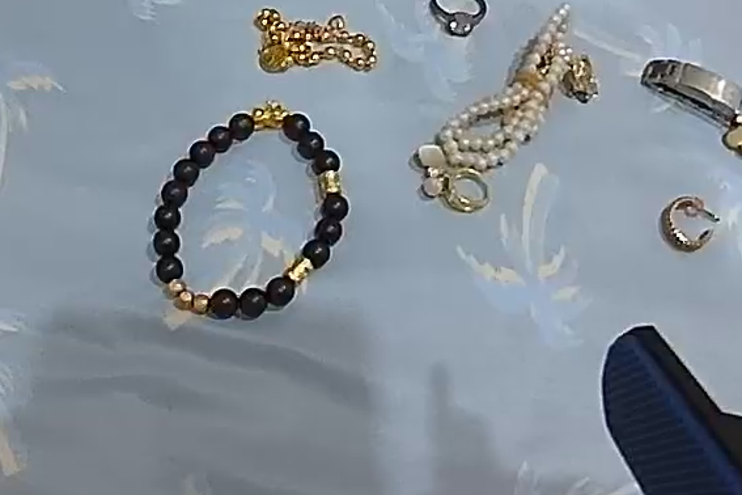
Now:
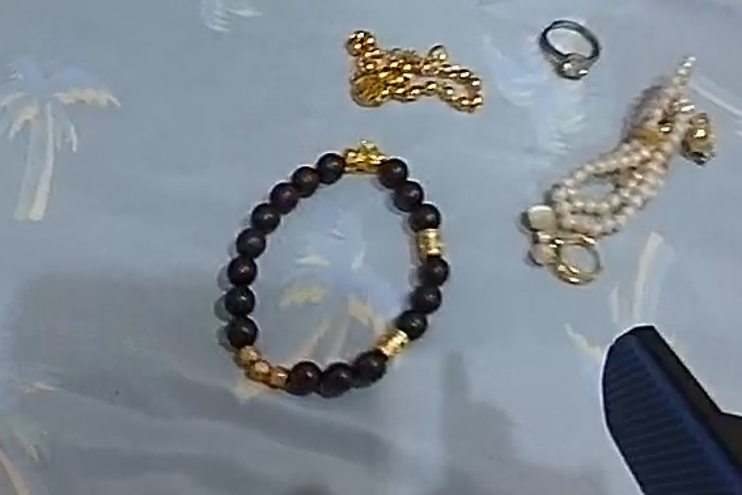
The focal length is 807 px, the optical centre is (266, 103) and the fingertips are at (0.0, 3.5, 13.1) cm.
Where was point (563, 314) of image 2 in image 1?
[455, 239]
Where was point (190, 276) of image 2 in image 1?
[125, 226]
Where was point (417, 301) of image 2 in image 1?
[320, 232]
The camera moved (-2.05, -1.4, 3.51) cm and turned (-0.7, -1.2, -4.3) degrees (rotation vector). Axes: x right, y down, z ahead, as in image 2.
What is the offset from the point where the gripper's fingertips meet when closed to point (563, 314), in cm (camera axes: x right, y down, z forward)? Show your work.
Match in image 1: (455, 239)
Lens distortion: too large to triangulate
Depth by eye ≈ 19.9 cm
Right of the camera ≈ 7.9 cm
Down from the camera ≈ 5.6 cm
Offset = (right, down, depth) − fingertips = (7.9, 5.6, 19.9) − (0.0, 3.5, 13.1) = (7.9, 2.1, 6.8) cm
Between the fingers? no
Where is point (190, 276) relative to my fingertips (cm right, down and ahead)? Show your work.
Match in image 1: (125, 226)
Lens distortion: small
With the camera's turn undone = (125, 226) rotated by (0.7, 1.2, 4.3) degrees = (134, 205)
Disparity in y = 205 − 276 = -71 px
Pixels from centre = 205 − 103 = 102 px
Depth = (focal length × move down − pixels from centre × move ahead) / disparity = (807 × (-1.4) − 102 × 3.51) / (-71) = (-1129.8 − 358.02) / (-71) = -1487.82 / (-71) = 21.0 cm
Right of the camera = (x − centre x) × depth / focal length = (190 − 266) × 21.0 / 807 = -2.0 cm
Down from the camera = (y − centre y) × depth / focal length = (276 − 103) × 21.0 / 807 = 4.5 cm
Offset = (right, down, depth) − fingertips = (-2.0, 4.5, 21.0) − (0.0, 3.5, 13.1) = (-2.0, 1.0, 7.9) cm
Between the fingers? no
